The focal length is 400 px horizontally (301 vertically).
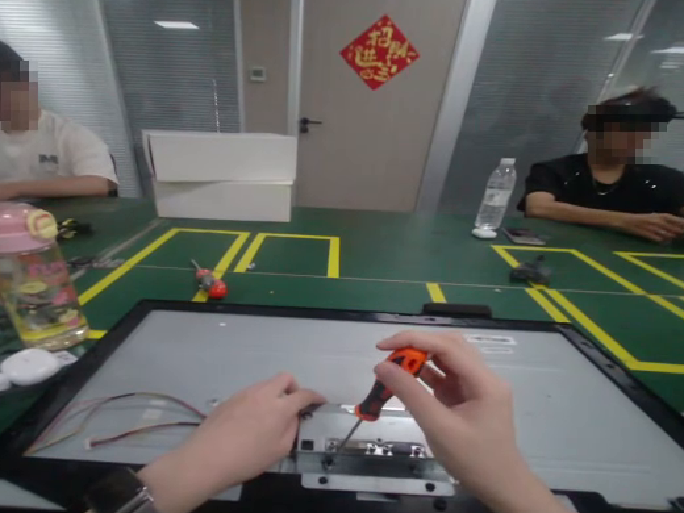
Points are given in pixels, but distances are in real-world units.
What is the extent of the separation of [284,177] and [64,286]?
70.9 cm

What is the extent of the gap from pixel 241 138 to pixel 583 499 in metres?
1.02

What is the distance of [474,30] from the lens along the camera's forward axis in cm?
271.3

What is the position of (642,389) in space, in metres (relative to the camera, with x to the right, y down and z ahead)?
(0.328, 0.197, 0.457)

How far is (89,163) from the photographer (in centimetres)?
137.4

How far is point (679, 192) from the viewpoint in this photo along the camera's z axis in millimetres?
1591

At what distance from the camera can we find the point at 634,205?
61.45 inches

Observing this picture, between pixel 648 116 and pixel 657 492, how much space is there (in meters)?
1.50

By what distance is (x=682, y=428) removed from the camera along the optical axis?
1.308 ft

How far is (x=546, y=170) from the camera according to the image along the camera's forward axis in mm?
1588

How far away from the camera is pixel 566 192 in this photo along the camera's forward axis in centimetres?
155.9

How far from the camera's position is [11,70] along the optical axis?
4.361ft

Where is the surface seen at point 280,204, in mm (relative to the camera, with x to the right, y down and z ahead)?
(-163, -170, 1051)

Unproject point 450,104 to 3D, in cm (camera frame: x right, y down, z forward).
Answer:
(70.0, -132.0, 298.2)

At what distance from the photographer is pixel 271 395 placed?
31.5cm
